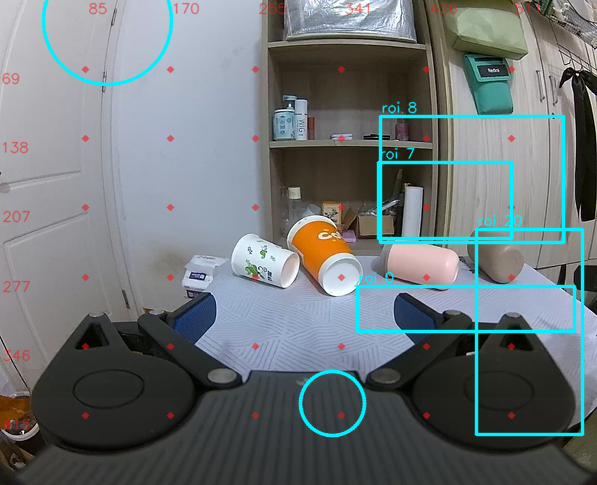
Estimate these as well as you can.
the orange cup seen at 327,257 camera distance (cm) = 36.6
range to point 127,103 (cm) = 106.5
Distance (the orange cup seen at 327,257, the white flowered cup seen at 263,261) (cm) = 8.8
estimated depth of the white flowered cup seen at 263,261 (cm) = 38.3
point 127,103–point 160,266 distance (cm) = 83.8
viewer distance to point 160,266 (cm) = 127.4
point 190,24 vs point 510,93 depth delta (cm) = 40.7
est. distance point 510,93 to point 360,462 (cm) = 87.9
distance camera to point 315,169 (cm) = 101.2
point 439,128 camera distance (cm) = 67.6
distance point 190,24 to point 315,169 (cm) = 93.2
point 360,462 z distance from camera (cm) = 3.5
